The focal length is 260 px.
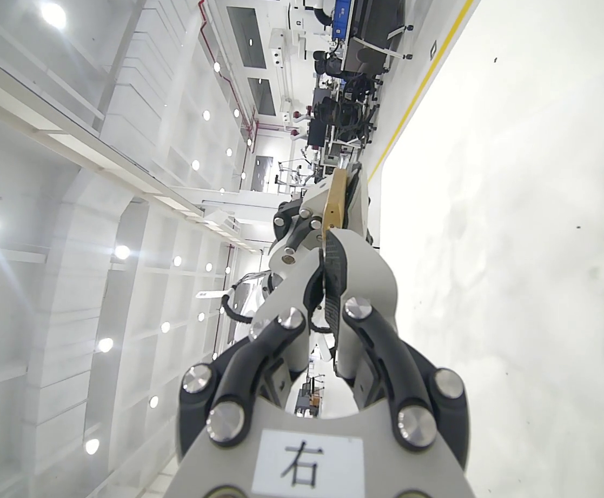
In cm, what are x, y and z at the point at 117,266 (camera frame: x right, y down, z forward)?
(-270.4, 25.2, 377.4)

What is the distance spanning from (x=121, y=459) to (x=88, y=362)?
6.229ft

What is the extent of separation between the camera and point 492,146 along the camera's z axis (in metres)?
0.237

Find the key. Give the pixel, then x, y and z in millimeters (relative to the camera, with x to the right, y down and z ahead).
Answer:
(320, 278), at (9, 12, 113)

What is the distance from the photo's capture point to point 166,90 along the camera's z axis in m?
4.009

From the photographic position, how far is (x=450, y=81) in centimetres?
32.3

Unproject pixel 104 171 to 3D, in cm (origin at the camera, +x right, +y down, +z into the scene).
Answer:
(-253.4, -100.5, 325.5)

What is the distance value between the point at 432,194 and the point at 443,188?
0.112ft

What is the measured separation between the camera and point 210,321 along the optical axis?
6.292 meters

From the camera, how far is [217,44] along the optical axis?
16.946 feet

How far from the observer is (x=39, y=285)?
2.743m

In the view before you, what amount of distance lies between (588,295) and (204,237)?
6.437 metres

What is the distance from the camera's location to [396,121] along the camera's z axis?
3.070m

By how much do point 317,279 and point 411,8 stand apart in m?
3.973

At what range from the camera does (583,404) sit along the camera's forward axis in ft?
0.443

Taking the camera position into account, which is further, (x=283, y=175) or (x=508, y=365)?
(x=283, y=175)

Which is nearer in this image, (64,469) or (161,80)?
(64,469)
